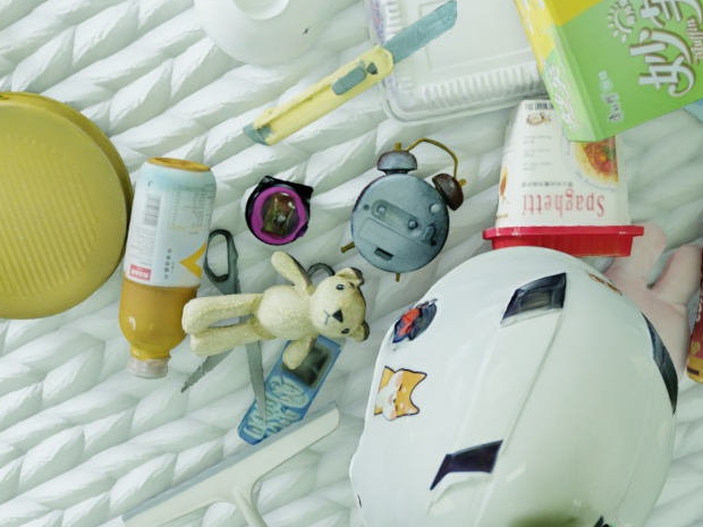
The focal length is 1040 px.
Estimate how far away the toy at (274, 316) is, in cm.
87.5
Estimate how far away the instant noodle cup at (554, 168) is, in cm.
85.0
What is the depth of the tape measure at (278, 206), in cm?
89.4
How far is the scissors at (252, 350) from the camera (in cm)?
92.0
